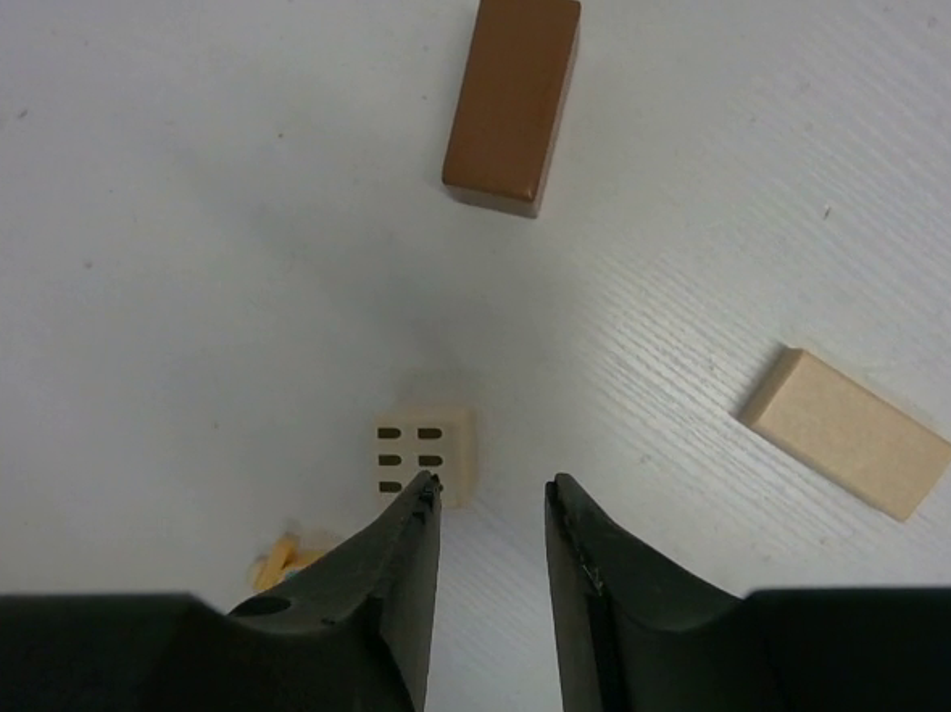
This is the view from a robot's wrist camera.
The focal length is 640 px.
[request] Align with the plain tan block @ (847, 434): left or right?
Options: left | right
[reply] right
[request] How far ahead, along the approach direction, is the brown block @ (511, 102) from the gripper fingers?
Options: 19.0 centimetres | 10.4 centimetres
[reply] 10.4 centimetres
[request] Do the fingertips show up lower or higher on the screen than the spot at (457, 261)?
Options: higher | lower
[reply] lower
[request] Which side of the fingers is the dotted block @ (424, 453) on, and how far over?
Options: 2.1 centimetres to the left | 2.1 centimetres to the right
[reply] 2.1 centimetres to the left
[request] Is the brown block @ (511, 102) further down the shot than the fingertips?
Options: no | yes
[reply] no
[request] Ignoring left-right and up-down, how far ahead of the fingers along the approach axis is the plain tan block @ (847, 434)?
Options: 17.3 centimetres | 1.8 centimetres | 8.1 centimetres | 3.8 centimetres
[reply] 3.8 centimetres
